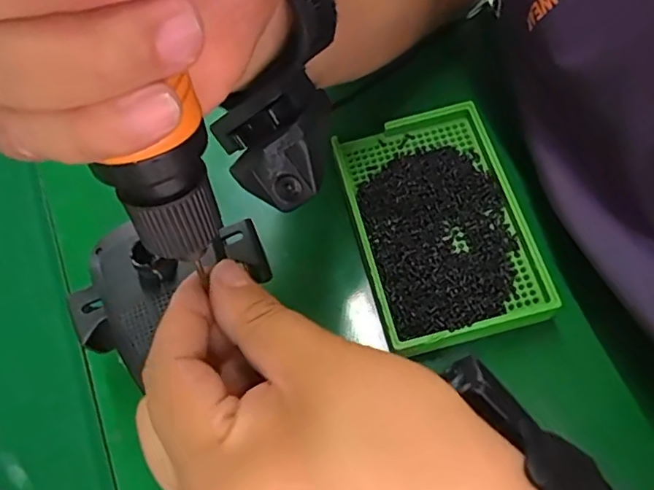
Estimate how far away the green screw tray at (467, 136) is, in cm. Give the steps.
Opposite edges: (413, 114), (480, 337)
Actual size ≈ 13.6 cm
Apparent size = √((480 - 413)² + (337 - 114)²) = 233 px
Focal length ≈ 560 px
Depth = focal length × actual size / apparent size = 560 × 13.6 / 233 = 32.7 cm
